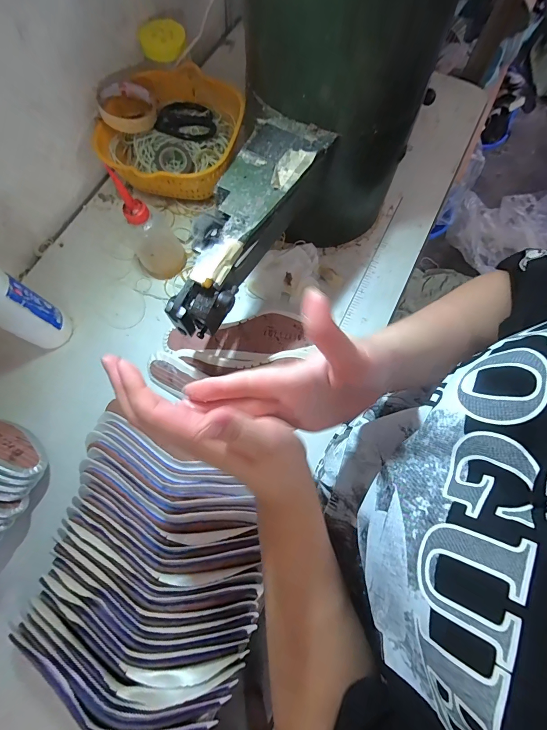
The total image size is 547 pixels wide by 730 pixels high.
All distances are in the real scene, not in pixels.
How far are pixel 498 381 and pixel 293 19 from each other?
13.13 inches

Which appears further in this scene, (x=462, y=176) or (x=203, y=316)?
(x=462, y=176)

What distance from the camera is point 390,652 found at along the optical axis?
0.723 feet

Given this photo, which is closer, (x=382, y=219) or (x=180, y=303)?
(x=180, y=303)

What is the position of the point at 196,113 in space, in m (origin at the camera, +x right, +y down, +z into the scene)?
(-0.124, -0.403, 0.531)

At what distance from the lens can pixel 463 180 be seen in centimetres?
115.8

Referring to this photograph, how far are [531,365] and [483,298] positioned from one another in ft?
0.507

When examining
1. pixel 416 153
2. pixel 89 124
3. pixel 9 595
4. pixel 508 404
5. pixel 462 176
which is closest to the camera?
pixel 508 404

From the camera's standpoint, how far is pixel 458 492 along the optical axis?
21.0cm

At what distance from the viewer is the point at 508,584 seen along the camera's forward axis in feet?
0.538

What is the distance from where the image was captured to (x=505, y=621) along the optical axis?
0.157 metres

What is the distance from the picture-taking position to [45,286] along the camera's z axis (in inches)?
19.43

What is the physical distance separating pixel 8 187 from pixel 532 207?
174.7 centimetres

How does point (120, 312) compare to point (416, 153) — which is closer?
point (120, 312)

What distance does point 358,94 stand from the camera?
12.70 inches

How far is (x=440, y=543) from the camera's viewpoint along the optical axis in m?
0.194

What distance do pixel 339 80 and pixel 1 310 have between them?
42.4cm

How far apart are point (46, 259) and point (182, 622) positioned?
525 millimetres

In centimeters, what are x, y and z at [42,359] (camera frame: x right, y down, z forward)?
(-32.6, -0.8, 46.7)

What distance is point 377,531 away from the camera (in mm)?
247

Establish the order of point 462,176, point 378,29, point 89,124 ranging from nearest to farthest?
point 378,29
point 89,124
point 462,176

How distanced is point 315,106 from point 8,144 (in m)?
0.392

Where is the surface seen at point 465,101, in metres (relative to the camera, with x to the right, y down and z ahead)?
(0.360, -0.493, 0.620)
